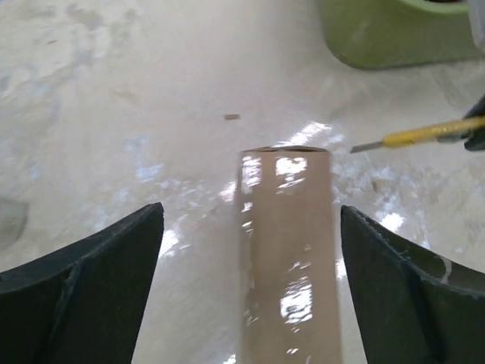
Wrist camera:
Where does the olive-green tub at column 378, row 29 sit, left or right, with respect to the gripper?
right
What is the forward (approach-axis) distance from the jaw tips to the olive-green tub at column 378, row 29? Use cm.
23.9 cm
